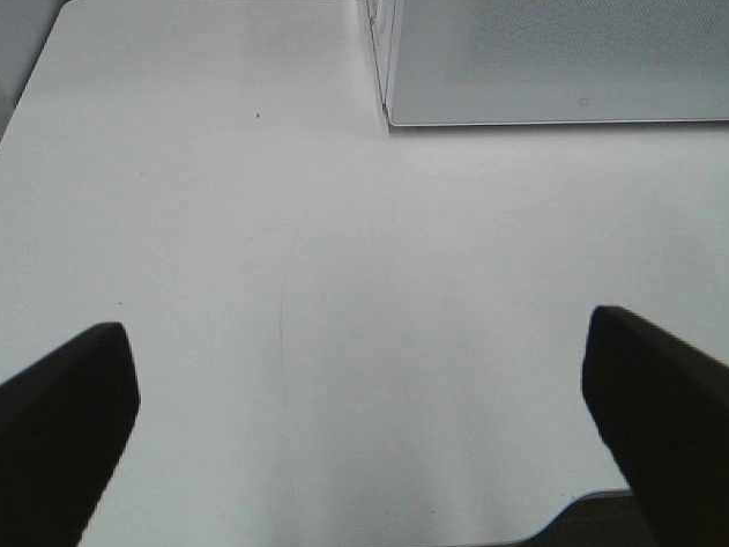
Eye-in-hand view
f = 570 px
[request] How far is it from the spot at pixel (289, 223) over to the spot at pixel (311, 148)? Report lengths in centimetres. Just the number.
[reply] 9.4
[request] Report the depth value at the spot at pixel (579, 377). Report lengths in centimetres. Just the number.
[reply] 38.2
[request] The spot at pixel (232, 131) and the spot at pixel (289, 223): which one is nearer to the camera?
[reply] spot at pixel (289, 223)
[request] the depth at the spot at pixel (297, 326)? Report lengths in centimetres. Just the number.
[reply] 39.7
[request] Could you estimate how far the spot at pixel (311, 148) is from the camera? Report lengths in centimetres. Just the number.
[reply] 51.4
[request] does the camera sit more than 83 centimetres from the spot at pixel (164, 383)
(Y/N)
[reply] N.
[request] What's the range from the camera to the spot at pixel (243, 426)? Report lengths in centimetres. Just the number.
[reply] 35.3
